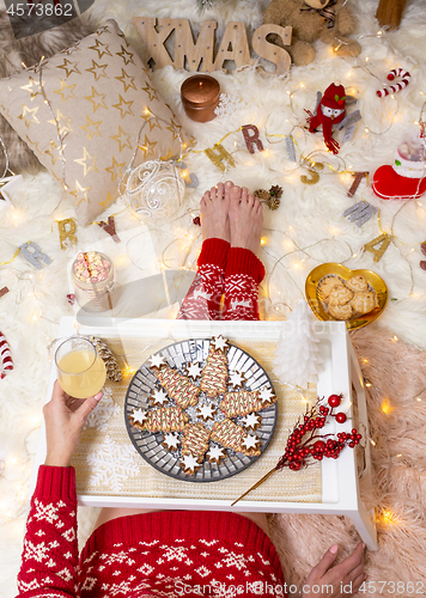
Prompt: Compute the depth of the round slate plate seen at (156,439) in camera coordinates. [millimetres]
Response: 1237 mm

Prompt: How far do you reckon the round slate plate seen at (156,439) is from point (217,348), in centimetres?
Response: 18.2 cm

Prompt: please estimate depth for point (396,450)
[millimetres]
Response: 1408 mm

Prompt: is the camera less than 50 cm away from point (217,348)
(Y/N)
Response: N

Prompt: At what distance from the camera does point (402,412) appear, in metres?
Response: 1.431 m

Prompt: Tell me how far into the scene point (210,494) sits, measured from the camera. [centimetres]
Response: 120.8 cm

